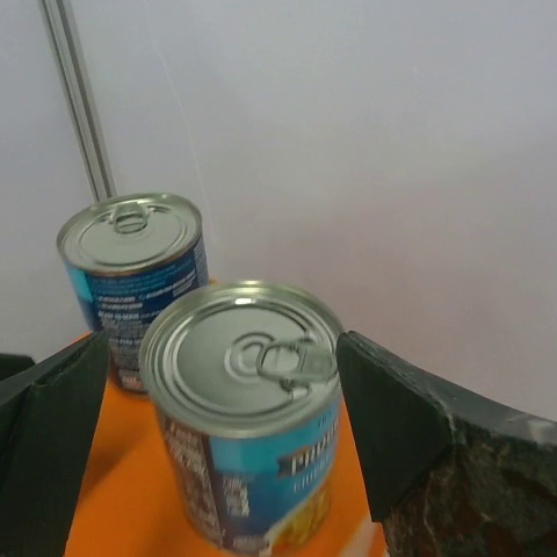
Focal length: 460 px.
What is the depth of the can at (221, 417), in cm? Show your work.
True size ≈ 6.9 cm
Edge pixels: (158, 416), (339, 419)
Apparent size = √((339 - 158)² + (419 - 416)²) = 181 px
Depth = focal length · true size / apparent size = 460 · 6.9 / 181 = 17.5 cm
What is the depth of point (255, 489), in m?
0.176
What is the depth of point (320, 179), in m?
0.473
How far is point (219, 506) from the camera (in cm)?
18.9
